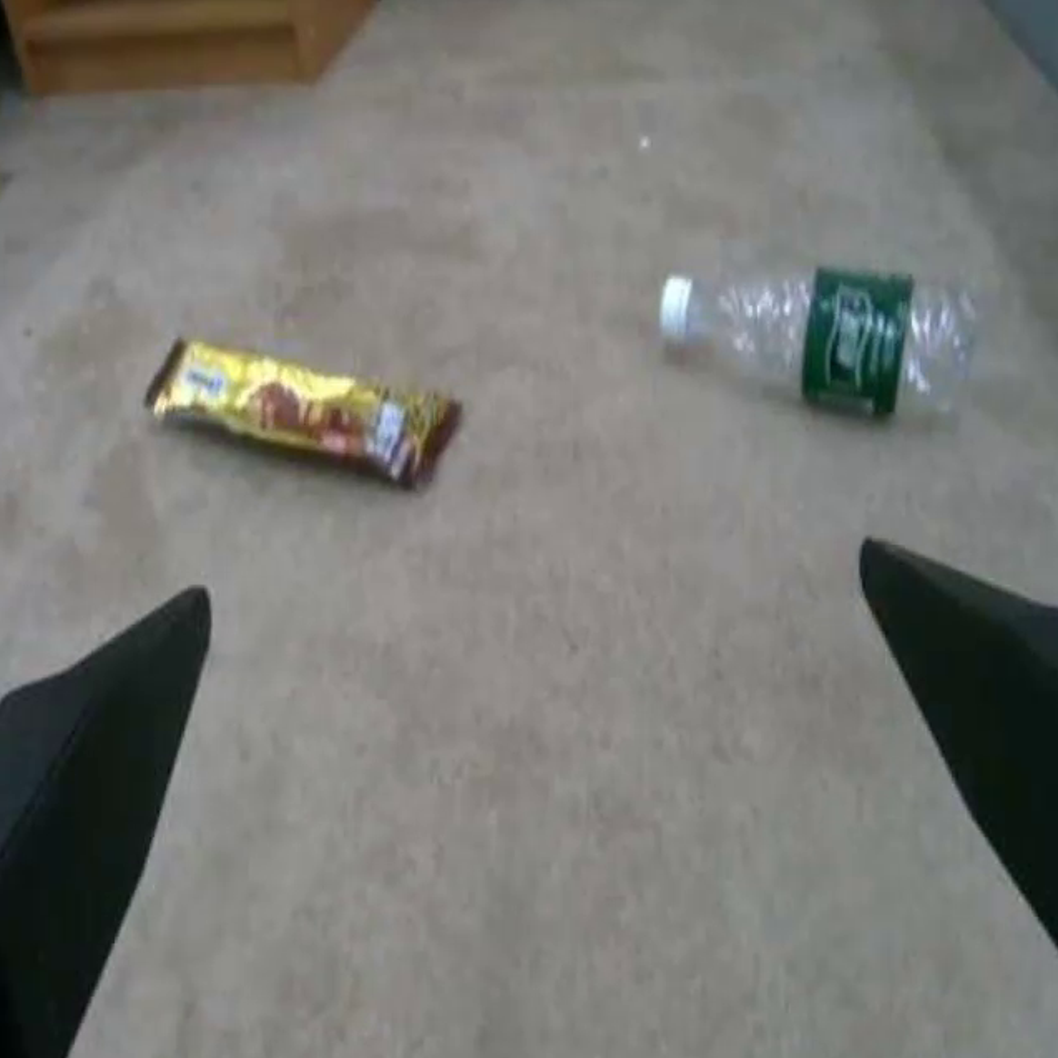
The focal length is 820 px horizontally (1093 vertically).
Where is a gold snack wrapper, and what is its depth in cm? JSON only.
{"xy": [376, 427], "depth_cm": 49.7}
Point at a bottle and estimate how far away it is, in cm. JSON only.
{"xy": [881, 344], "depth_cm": 45.8}
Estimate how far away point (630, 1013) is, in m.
0.287
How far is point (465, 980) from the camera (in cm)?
29.8
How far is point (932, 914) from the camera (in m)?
0.299
